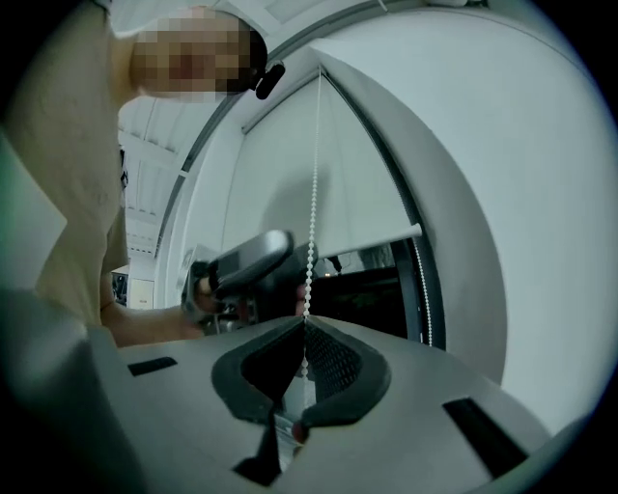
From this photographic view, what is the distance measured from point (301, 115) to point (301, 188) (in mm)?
478

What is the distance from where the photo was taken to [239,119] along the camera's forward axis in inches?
35.15

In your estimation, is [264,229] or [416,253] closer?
[416,253]

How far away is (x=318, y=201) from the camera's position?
1.477 ft

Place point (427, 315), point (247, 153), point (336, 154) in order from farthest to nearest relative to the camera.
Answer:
point (247, 153)
point (336, 154)
point (427, 315)

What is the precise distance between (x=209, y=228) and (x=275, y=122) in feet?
2.47

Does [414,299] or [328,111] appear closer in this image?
[414,299]

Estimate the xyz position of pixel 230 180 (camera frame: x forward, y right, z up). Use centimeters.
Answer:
(80.4, -47.6, 40.2)

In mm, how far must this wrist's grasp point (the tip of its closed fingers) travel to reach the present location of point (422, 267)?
291

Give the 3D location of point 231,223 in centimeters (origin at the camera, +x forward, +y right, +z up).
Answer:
(71.7, -40.0, 11.7)

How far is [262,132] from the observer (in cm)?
80.5

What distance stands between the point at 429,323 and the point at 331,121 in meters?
0.73

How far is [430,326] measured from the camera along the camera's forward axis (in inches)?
8.84

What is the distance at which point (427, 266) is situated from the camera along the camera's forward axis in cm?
25.2

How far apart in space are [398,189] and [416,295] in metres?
0.25

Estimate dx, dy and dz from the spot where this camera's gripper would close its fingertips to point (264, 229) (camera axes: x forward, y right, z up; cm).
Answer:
(46.3, -16.5, 11.9)

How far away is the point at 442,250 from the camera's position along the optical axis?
0.23 meters

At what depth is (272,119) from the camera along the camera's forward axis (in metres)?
0.78

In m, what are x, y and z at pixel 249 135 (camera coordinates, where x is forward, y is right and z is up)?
(0.925, -0.441, 0.846)

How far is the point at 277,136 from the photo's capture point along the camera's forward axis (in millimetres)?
678

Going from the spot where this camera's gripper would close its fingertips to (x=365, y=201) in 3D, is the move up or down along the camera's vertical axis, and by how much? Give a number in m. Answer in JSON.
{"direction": "up", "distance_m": 0.172}

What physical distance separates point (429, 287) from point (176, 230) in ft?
5.96

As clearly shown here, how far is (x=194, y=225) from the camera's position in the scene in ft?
1.88

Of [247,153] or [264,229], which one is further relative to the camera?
[247,153]

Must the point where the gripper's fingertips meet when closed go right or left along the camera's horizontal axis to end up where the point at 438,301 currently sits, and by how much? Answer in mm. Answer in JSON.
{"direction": "right", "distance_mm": 270}

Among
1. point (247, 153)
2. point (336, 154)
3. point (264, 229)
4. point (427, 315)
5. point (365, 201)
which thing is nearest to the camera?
point (427, 315)

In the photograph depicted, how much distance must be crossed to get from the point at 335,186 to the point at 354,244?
192mm
